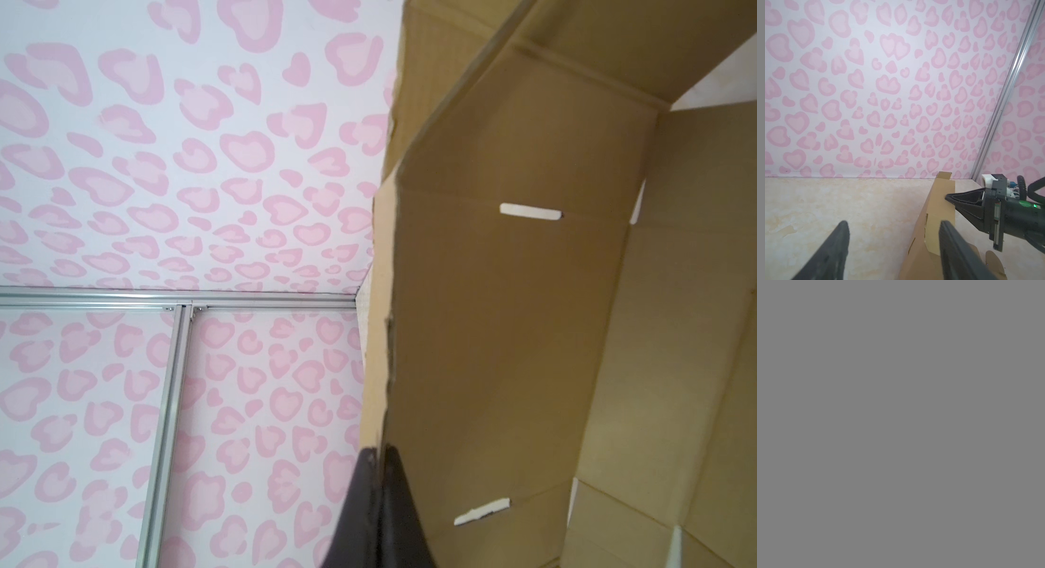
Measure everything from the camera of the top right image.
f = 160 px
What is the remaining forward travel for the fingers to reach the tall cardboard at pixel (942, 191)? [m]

about 0.198 m

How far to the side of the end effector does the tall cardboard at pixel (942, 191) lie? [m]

right 0.107 m

